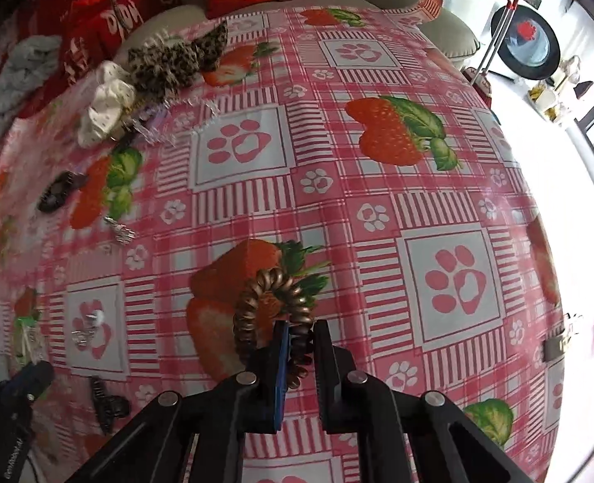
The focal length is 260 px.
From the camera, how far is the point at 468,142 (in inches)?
6.71

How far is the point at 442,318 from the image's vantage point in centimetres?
12.8

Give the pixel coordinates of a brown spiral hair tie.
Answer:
(255,301)

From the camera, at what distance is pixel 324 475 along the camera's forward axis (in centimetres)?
10.0

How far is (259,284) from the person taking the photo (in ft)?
0.39

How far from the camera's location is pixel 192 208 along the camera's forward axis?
0.518 ft

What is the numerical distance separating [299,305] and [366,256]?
0.05m

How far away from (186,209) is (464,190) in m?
0.20

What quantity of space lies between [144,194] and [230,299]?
0.11 metres

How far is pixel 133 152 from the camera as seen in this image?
0.595 ft

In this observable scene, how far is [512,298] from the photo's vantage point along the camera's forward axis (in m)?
0.13

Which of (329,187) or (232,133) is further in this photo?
(232,133)

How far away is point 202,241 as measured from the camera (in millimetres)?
150

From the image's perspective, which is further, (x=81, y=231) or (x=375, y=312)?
(x=81, y=231)

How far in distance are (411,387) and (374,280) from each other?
6.6 cm

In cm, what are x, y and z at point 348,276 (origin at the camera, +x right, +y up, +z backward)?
(2.8, -1.9, -13.8)

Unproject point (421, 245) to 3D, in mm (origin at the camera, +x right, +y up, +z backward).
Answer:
(75, -1, -142)

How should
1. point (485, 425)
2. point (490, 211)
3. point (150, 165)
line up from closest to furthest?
1. point (485, 425)
2. point (490, 211)
3. point (150, 165)
